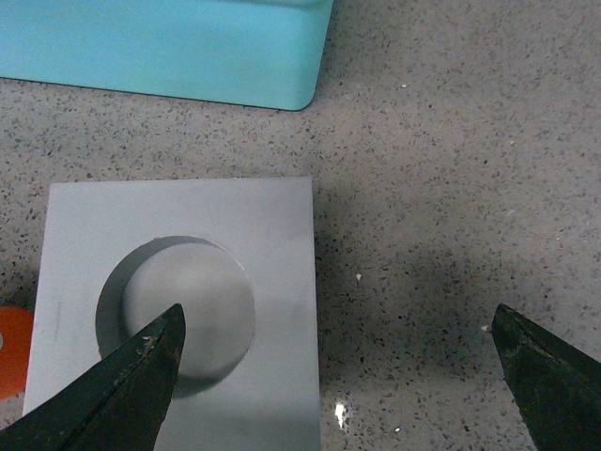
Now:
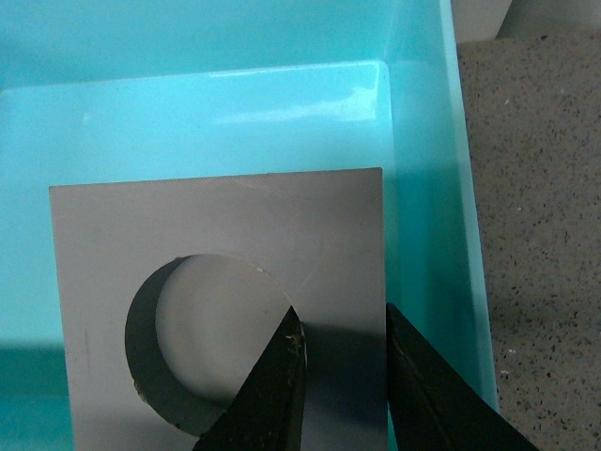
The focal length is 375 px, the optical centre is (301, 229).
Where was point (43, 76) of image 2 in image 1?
out of view
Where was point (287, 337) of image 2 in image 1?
on the gripper
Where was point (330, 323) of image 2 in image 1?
moved
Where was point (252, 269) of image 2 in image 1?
moved
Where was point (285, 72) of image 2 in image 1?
out of view
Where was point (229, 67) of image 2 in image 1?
out of view
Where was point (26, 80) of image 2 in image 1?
out of view
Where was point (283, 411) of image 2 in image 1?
on the gripper
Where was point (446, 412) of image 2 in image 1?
on the gripper
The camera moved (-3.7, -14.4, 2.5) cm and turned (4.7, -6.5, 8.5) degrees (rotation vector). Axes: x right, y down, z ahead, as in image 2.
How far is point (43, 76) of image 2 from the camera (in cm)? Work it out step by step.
Same point in image 1: out of view, so can't triangulate
Estimated depth ≈ 27.1 cm
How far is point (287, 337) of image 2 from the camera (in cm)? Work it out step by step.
Same point in image 1: it moves with the camera, so can't triangulate
Estimated depth ≈ 8.2 cm
